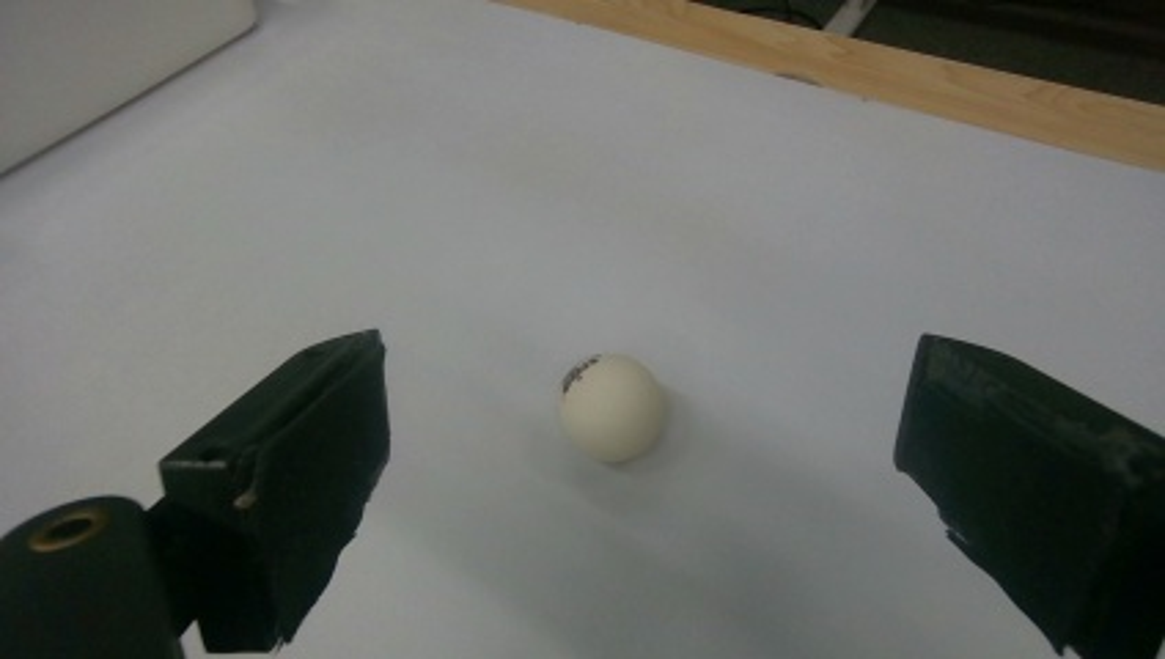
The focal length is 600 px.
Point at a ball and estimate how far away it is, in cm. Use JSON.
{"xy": [614, 407], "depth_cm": 20.8}
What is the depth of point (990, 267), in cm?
27.9
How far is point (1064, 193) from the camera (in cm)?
30.3
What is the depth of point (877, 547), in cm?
21.0
